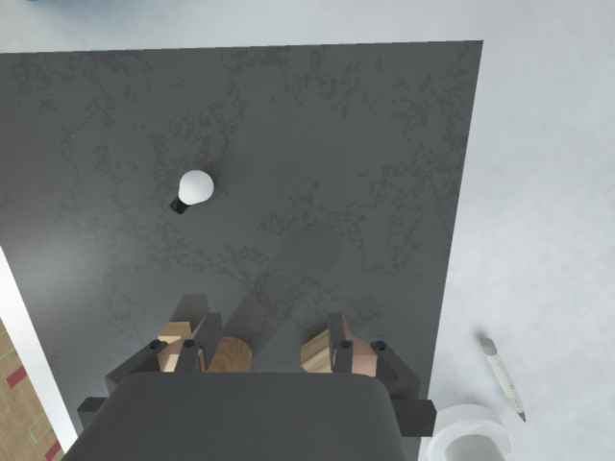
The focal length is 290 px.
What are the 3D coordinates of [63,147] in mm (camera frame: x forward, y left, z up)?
(229, 192, 66)

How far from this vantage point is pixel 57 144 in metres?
0.228

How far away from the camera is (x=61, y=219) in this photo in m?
0.249

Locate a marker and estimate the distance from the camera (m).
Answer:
(503, 376), 0.286 m

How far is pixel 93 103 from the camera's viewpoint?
21.8cm

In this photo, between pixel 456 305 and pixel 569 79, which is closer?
pixel 569 79

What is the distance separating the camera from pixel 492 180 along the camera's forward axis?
233 millimetres

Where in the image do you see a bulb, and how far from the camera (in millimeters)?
(192, 190), 215 millimeters

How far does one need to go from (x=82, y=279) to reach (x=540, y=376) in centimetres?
46.2

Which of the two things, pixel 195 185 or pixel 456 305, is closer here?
pixel 195 185

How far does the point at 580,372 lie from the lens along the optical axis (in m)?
0.297

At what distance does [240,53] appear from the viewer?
8.10 inches

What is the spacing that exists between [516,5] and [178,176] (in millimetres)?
270

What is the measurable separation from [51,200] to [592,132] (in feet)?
1.425

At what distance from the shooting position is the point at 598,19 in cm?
19.7

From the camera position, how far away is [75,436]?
1.111 feet

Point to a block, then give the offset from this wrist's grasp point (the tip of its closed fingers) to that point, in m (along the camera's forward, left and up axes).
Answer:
(316, 354), offset (0.110, -0.025, -0.063)

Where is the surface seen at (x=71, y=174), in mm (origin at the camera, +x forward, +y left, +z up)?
(236, 192, 46)

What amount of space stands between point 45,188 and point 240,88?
183 mm

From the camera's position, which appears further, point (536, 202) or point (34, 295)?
point (34, 295)

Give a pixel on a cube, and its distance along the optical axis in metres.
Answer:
(175, 331), 0.269 metres
